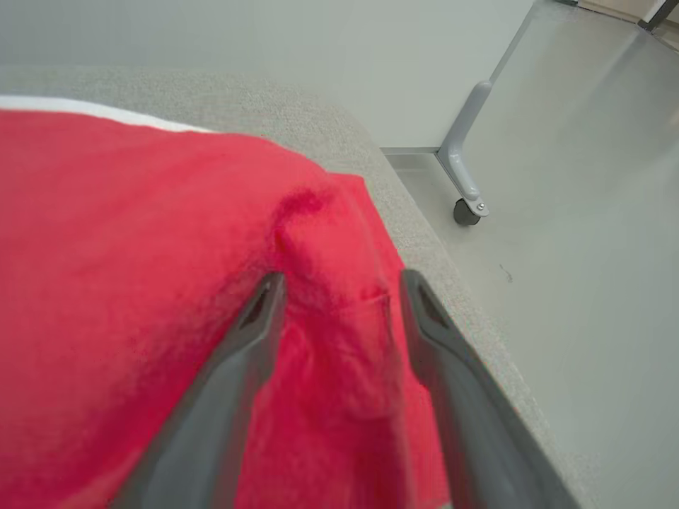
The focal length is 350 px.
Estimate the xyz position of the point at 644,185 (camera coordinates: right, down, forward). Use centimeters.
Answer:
(96.8, -21.9, 109.6)

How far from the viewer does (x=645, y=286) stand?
0.827 m

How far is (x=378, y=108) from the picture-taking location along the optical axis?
2.214ft

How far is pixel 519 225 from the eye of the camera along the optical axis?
33.54 inches

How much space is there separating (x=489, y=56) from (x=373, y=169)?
0.572 m

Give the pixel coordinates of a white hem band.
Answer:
(56,104)

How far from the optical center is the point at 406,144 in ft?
2.572

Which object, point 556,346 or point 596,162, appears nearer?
point 556,346

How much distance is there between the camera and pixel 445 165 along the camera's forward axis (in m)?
0.819

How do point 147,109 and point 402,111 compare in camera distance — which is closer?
point 147,109

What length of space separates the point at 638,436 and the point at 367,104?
2.441 ft

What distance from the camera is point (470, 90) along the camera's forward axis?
0.710 meters

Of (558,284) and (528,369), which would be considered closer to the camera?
(528,369)

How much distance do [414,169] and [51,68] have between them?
0.763 meters

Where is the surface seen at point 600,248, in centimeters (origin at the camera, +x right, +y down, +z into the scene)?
(65.4, -1.5, 87.4)

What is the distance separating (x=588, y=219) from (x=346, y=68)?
76.6 cm

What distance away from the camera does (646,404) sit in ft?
2.044

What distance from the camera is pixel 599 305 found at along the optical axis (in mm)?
753
